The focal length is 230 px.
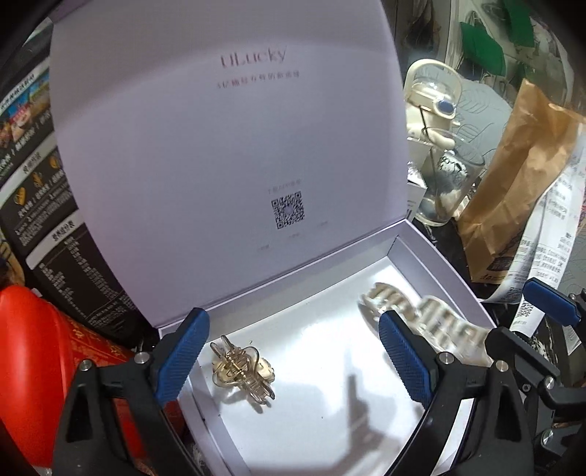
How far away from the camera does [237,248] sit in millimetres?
128

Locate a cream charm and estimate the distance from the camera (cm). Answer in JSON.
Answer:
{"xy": [244, 370], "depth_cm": 13.5}

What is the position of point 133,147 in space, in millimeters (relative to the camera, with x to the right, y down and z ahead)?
(-75, -47, 79)

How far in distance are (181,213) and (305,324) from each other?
0.442ft

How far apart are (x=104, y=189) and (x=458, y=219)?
1.212 feet

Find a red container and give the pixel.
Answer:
[29,366]

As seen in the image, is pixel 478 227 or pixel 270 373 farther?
pixel 478 227

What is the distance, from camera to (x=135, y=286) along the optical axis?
4.26 inches

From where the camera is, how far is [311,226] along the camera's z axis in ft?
0.473

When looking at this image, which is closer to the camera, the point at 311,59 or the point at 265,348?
the point at 311,59

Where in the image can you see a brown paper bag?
(513,183)

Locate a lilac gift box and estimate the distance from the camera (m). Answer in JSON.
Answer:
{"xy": [421, 253], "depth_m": 0.180}

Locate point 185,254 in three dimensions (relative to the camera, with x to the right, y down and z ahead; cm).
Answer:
(-5.9, 0.4, 11.5)

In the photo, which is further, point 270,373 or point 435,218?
point 435,218

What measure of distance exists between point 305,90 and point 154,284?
0.459 ft

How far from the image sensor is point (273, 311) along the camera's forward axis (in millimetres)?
184

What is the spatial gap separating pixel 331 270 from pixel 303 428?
133 millimetres

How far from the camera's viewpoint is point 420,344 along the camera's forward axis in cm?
7.7

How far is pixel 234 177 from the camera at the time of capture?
109mm

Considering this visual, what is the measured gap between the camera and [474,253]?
0.206m

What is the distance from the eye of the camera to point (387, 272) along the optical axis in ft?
0.701
